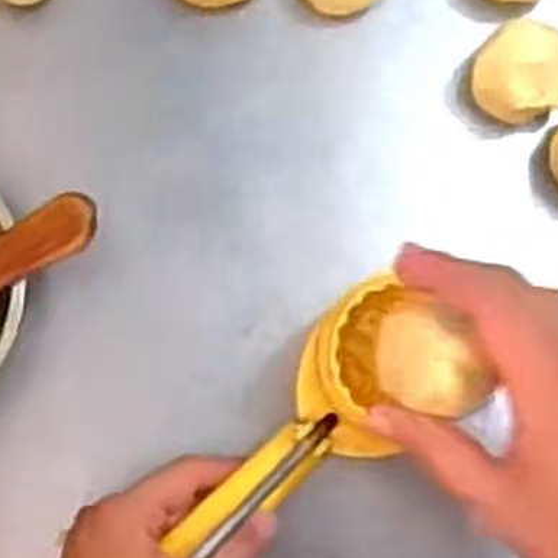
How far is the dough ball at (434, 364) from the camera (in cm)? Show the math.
Endpoints: (426, 294), (427, 417)
Real size ≈ 5.2 cm
Size in the image = sqrt((427 - 426)^2 + (417 - 294)^2) = 123 px
Focal length ≈ 1130 px
Depth = focal length * real size / size in the image = 1130 * 5.2 / 123 = 47.8 cm
